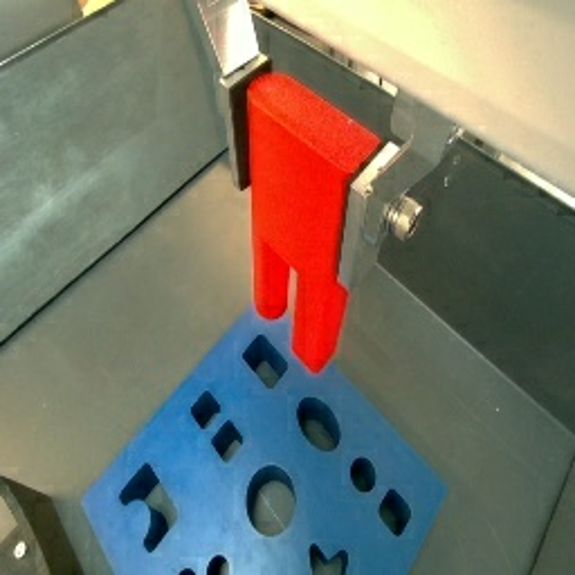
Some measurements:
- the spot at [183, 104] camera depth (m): 0.53
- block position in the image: [261, 461]
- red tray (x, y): Not in this picture.
